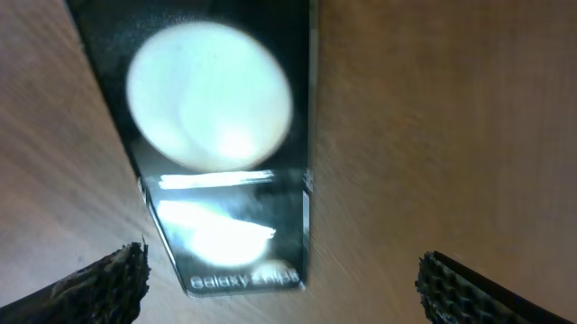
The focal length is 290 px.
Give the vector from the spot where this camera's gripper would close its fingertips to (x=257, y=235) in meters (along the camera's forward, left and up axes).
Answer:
(0.048, 0.015, -0.002)

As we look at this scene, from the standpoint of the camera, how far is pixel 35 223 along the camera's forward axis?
13.9cm

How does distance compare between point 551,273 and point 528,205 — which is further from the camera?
point 551,273

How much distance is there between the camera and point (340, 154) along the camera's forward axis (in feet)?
0.43

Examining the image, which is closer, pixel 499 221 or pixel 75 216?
pixel 75 216

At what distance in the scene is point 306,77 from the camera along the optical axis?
4.04 inches

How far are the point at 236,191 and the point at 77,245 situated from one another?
9.4 centimetres

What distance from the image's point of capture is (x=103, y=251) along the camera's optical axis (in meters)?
0.15

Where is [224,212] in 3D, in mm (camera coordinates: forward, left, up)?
(134, 29, -23)

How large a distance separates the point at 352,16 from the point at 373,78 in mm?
24

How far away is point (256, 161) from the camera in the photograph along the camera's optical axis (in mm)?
118

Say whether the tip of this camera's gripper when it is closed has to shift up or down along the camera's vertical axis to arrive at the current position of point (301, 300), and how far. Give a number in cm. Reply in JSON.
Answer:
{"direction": "down", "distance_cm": 5.7}

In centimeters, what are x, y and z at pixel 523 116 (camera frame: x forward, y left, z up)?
(12.6, -10.2, 2.0)

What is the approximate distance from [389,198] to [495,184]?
0.179ft

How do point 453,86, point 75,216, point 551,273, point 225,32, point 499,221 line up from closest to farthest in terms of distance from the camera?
point 225,32 < point 453,86 < point 75,216 < point 499,221 < point 551,273

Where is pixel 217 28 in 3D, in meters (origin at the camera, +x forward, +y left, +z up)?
(0.089, 0.022, 0.041)

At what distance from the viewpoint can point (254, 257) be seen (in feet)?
0.50

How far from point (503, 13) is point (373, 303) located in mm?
182

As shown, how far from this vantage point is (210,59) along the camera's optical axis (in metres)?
0.09

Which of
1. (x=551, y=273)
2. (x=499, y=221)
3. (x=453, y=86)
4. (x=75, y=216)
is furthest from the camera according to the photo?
(x=551, y=273)

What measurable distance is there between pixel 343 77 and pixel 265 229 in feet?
0.26

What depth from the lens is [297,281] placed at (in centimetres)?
16.7

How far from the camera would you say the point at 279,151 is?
117mm

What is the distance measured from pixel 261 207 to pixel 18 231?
0.395ft

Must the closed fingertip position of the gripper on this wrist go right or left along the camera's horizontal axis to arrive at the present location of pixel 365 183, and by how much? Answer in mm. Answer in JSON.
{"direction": "right", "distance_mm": 38}

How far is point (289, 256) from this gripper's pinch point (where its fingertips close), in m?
0.06

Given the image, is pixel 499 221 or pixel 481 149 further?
pixel 499 221
